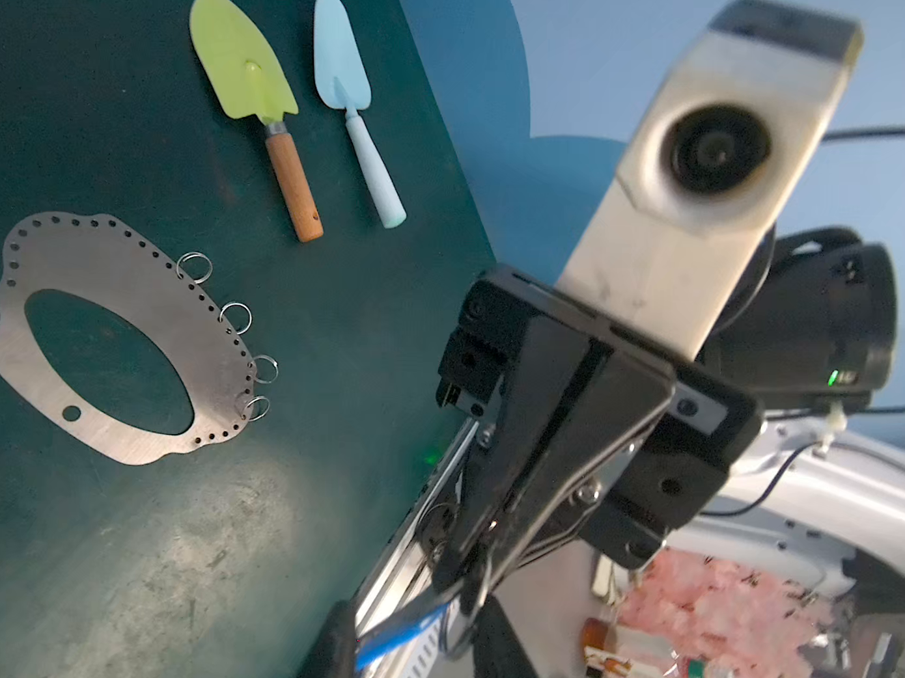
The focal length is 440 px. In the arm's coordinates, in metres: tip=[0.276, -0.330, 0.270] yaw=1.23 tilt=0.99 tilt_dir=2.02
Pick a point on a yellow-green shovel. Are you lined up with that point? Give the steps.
Yellow-green shovel: at (234, 50)
Going straight down, the gripper lands at: (96, 511)
Error right in the picture ≈ 0.052 m
Error up in the picture ≈ 0.322 m
Picture right, in the arm's axes = (cos(yaw), sin(yaw)) = (cos(1.23), sin(1.23)) = (0.334, 0.942)
Picture up, in the arm's axes = (-sin(yaw), cos(yaw)) = (-0.942, 0.334)
Move = error right × picture right + error up × picture up = 0.052 × (0.334, 0.942) + 0.322 × (-0.942, 0.334) = (-0.286, 0.157) m
Goal = tip + move = (0.276, -0.330) + (-0.286, 0.157) = (-0.010, -0.173) m
Length of the move = √((-0.286)² + 0.157²) = 0.326 m
Lined up (within 0.02 m)? 0.326 ≥ 0.02, so no
